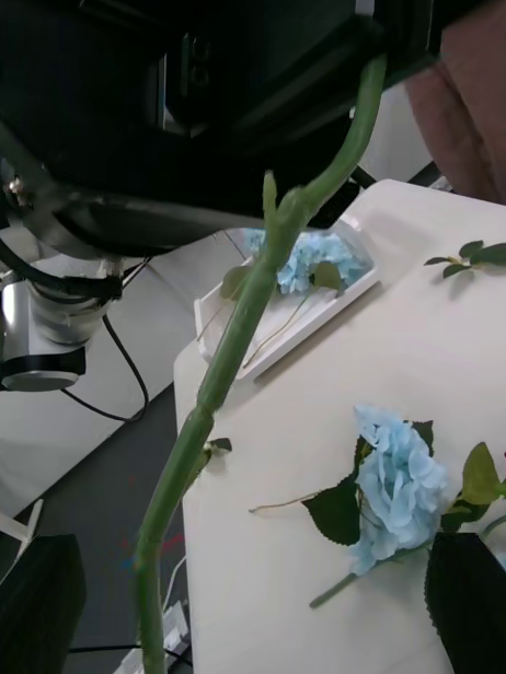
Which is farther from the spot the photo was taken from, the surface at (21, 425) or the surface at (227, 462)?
the surface at (21, 425)
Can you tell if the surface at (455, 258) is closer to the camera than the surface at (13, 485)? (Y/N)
Y
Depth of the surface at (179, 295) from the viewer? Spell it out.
two hundred fifty-five centimetres
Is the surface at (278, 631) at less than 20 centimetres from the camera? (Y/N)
N
